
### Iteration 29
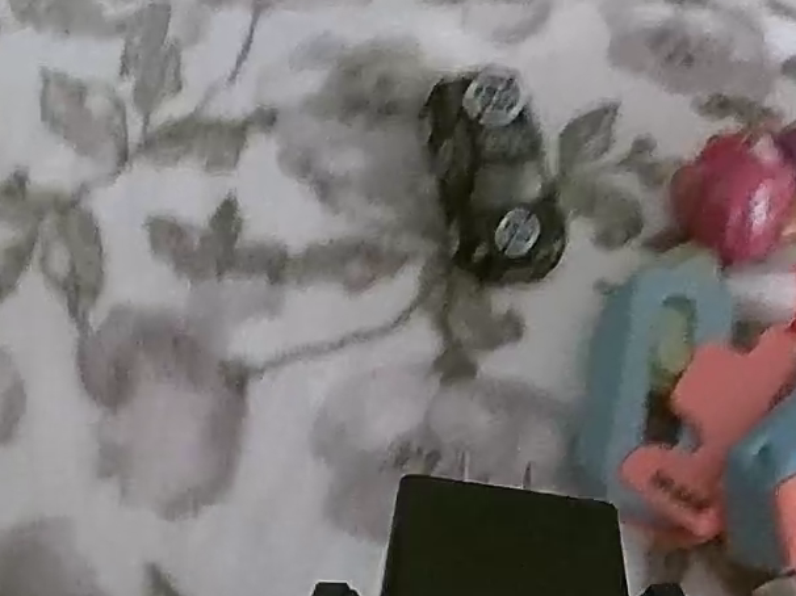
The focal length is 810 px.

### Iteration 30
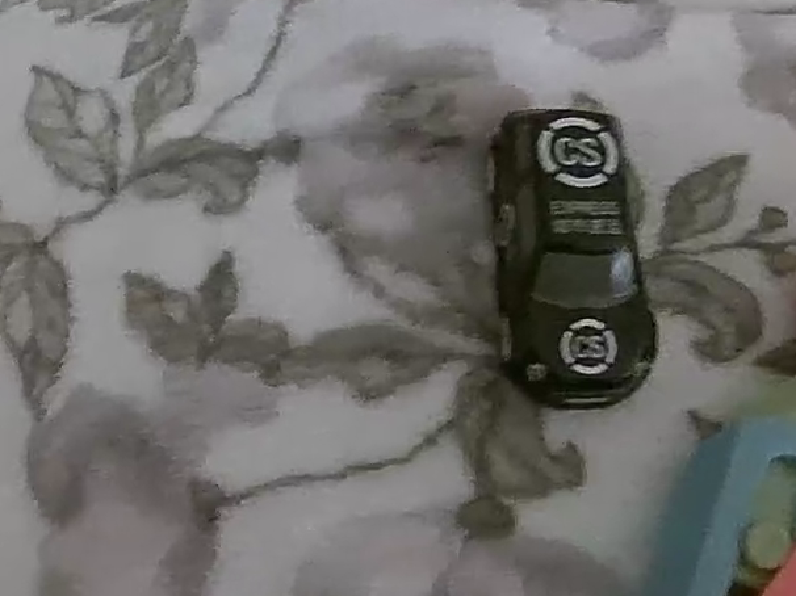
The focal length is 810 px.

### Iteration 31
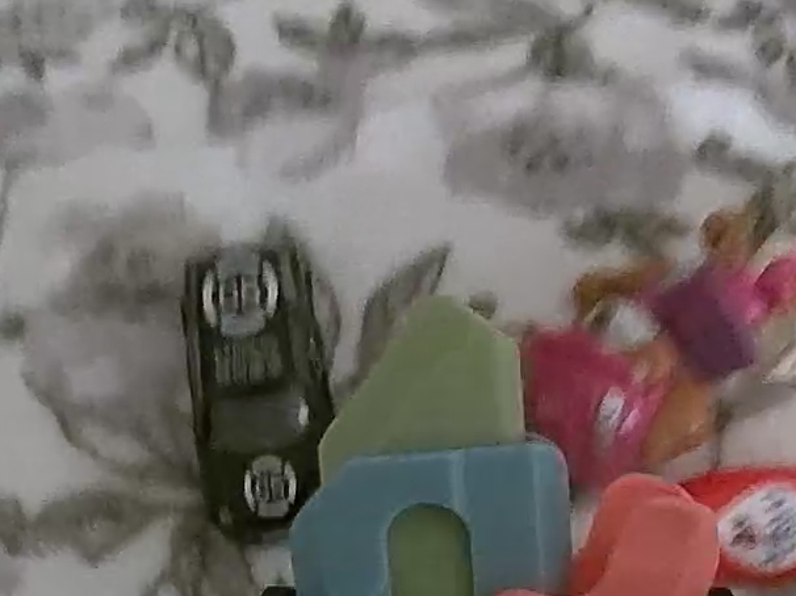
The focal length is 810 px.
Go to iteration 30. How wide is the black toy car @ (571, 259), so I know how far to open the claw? 3 cm
